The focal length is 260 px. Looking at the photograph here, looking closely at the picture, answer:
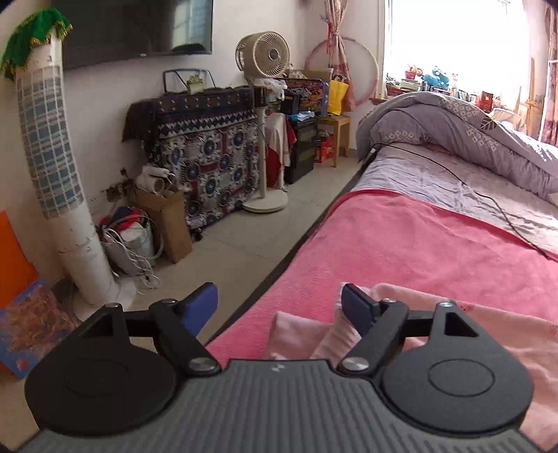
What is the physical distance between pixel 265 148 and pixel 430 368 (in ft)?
5.30

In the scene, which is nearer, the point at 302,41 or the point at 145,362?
the point at 145,362

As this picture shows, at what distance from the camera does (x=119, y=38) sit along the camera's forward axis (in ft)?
2.29

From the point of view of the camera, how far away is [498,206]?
0.47 m

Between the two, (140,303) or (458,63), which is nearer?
(140,303)

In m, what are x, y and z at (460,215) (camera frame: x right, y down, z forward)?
(0.337, -0.020, 0.406)

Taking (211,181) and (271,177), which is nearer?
(211,181)

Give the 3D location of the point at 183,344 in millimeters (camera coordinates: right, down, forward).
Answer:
(-29, 36, 70)

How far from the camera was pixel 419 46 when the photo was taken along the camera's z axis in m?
2.14

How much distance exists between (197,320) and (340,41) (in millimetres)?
2576

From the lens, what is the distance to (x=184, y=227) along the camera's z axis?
1.12m

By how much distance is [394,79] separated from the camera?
7.786 feet

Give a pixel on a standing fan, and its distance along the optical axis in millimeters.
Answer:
(261, 139), 1427 millimeters

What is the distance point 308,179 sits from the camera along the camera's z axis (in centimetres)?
196.8

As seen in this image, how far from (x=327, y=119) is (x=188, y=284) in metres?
1.70

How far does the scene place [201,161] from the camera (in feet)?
3.84

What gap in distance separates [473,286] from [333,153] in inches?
83.16

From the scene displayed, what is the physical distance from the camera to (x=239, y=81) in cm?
154.3
